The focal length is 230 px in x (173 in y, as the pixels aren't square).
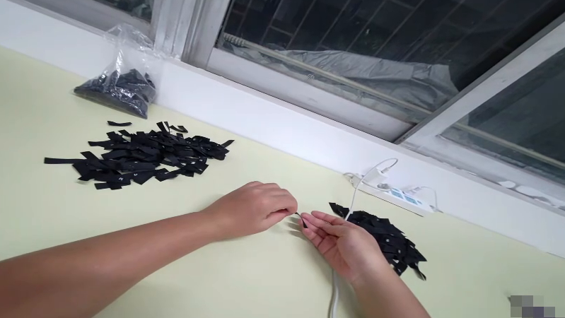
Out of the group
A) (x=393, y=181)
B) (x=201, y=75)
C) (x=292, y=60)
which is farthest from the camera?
(x=292, y=60)

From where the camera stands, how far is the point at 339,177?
0.711 metres

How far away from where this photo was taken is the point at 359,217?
1.596ft

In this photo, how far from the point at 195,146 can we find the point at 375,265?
407mm

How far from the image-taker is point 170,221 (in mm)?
226

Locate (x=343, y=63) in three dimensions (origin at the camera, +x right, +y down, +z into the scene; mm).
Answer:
(188, -412, 842)

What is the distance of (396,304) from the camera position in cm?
26.2

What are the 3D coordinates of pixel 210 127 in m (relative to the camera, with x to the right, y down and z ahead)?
(-0.215, -0.123, 0.659)

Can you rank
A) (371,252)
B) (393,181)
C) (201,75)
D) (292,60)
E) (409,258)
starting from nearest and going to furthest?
(371,252), (409,258), (201,75), (393,181), (292,60)

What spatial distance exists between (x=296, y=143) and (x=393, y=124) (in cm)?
29.8

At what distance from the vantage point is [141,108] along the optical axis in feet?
1.640

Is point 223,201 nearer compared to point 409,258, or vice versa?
point 223,201

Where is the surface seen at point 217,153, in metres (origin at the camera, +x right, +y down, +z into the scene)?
(-0.145, -0.015, 0.486)

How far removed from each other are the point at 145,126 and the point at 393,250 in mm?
604

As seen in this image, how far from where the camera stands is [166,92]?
58.4 cm

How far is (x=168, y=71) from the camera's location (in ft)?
1.817

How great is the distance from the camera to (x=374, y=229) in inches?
18.28

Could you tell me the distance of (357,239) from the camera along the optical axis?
0.316m

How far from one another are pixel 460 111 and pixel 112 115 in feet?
2.729

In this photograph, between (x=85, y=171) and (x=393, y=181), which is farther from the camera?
(x=393, y=181)

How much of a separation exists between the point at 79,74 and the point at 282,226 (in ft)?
2.265

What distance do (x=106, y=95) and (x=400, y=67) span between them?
0.856 m

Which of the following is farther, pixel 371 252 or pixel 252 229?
pixel 371 252
